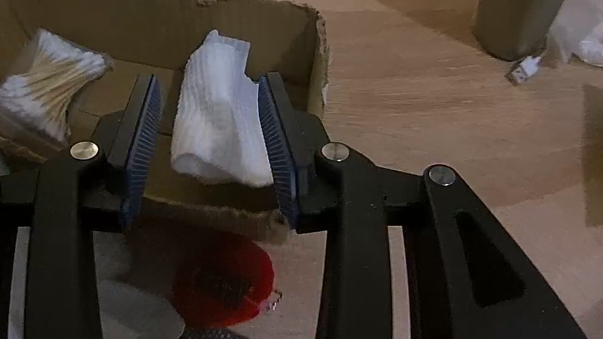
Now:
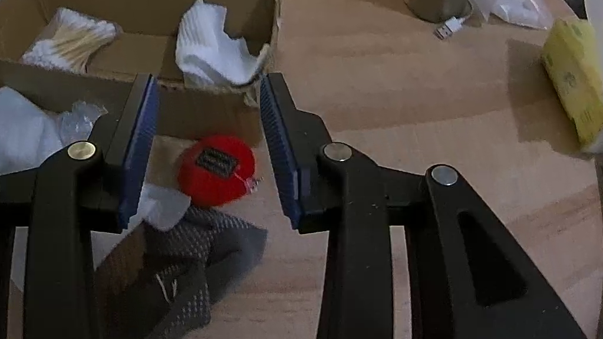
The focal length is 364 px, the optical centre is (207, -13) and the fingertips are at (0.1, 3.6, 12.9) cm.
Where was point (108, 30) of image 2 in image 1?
[96, 64]
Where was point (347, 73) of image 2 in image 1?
[404, 137]
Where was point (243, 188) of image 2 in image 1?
[254, 311]
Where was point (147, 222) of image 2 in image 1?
out of view
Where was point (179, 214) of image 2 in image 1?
out of view
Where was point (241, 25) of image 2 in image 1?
[269, 67]
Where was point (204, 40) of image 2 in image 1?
[214, 111]
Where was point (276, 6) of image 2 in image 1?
[318, 47]
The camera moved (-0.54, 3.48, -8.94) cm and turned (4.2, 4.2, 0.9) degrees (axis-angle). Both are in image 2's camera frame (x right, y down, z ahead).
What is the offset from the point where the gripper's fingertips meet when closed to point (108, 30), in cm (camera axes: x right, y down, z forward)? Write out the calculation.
In image 1: (96, 64)
Lens distortion: small
With the camera's turn undone = (96, 64) rotated by (-4.2, -4.2, -0.9) degrees = (65, 97)
Disparity in y = 97 − 30 = 67 px
Pixels from centre = 97 − (-13) = 110 px
Depth = (focal length × move down − pixels from centre × move ahead) ÷ disparity = (364 × 3.48 − 110 × (-8.94)) ÷ 67 = (1266.72 − (-983.4)) ÷ 67 = 2250.12 ÷ 67 = 33.6 cm
Right of the camera ≈ -9.4 cm
Down from the camera ≈ 4.2 cm
From the fingertips = (right, down, depth) − fingertips = (-9.4, 4.2, 33.6) − (0.1, 3.6, 12.9) = (-9.5, 0.6, 20.7) cm
Between the fingers? no
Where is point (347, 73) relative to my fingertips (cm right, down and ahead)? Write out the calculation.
In image 1: (404, 137)
Lens distortion: too large to triangulate
Estimated depth ≈ 28.2 cm
Right of the camera ≈ 11.6 cm
Down from the camera ≈ 7.2 cm
From the fingertips = (right, down, depth) − fingertips = (11.6, 7.2, 28.2) − (0.1, 3.6, 12.9) = (11.5, 3.6, 15.3) cm
Between the fingers? no
